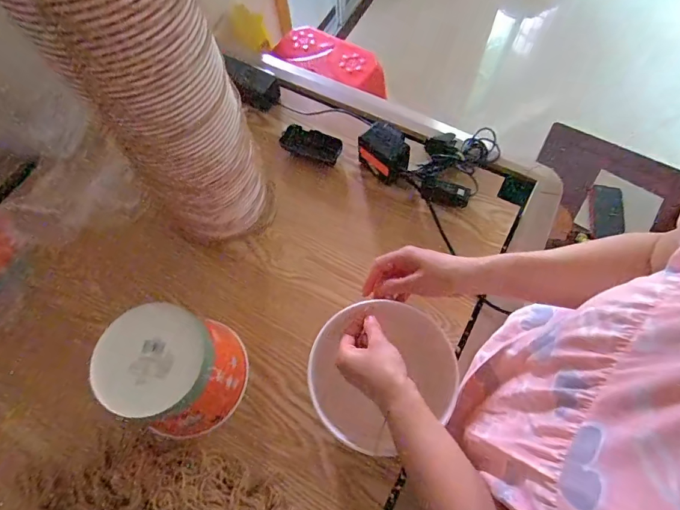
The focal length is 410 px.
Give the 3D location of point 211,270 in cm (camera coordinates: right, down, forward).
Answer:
(-20.0, 2.4, 64.2)

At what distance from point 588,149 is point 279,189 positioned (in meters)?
0.911

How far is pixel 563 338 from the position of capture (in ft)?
1.136

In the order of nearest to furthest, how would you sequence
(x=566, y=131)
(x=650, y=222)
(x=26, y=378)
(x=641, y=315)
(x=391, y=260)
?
1. (x=641, y=315)
2. (x=391, y=260)
3. (x=26, y=378)
4. (x=650, y=222)
5. (x=566, y=131)

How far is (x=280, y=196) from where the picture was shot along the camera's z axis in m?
0.687

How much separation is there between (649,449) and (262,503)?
0.425 meters

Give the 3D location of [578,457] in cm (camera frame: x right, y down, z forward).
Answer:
(16.3, 13.8, 28.0)

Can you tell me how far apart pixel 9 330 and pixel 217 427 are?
13.43 inches

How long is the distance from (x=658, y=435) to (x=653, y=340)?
0.201 feet

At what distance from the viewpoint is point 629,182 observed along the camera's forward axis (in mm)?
1086

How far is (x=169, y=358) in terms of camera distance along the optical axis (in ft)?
1.552

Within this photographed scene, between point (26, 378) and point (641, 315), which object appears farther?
point (26, 378)

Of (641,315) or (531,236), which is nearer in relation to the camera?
(641,315)

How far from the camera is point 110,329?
0.475 m

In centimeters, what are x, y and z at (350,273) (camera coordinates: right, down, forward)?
(1.6, 2.8, 63.4)

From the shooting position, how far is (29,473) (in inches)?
21.04

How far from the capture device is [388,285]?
485 millimetres

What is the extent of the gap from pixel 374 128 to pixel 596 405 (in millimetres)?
499

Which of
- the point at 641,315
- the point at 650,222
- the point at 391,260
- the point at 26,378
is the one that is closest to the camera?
the point at 641,315

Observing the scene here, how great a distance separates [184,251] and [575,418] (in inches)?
22.14

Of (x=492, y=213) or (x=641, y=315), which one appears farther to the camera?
(x=492, y=213)

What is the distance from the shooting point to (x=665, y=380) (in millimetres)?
255

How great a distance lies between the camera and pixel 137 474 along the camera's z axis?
0.504 m
